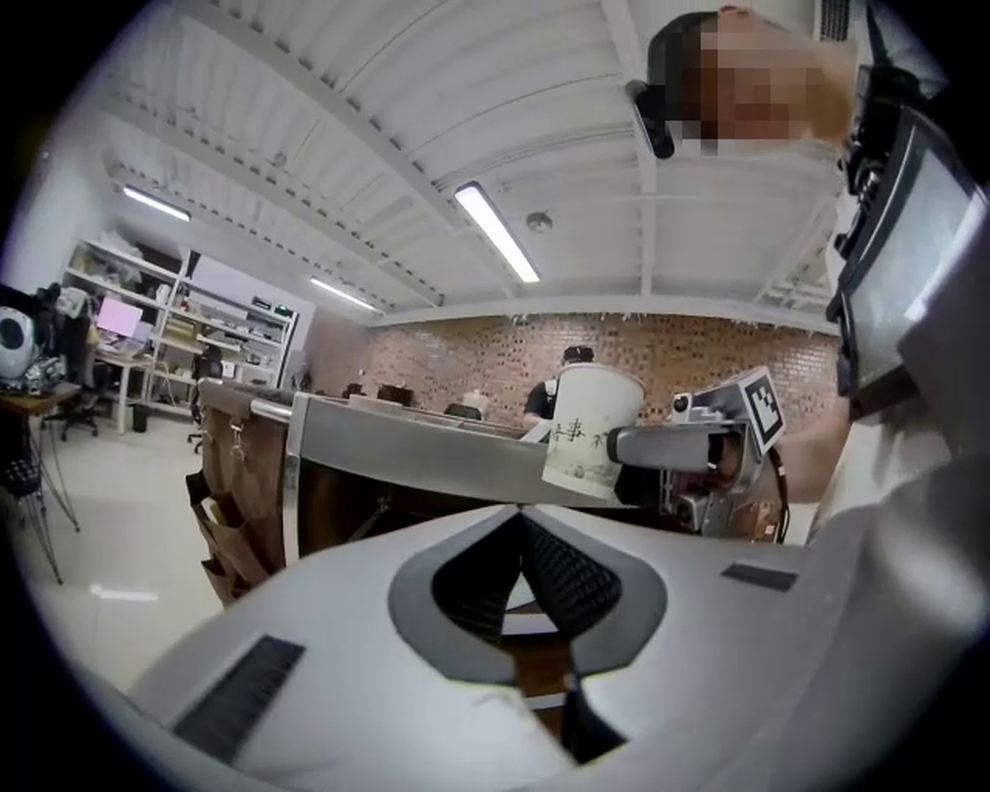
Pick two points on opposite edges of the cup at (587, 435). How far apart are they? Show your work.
Real span ≈ 9.0 cm
Edge pixels: (571, 490), (608, 367)
Span in the image = √((608 − 571)² + (490 − 367)²) = 128 px
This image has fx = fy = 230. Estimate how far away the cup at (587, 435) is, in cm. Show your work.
Depth = focal length × real span ÷ span in the image = 230 × 9.0 ÷ 128 = 16.2 cm
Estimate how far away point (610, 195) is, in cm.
132.1
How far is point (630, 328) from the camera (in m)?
2.180
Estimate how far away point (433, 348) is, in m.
3.225
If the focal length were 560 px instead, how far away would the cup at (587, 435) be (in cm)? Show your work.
Depth = focal length × real span ÷ span in the image = 560 × 9.0 ÷ 128 = 39.4 cm
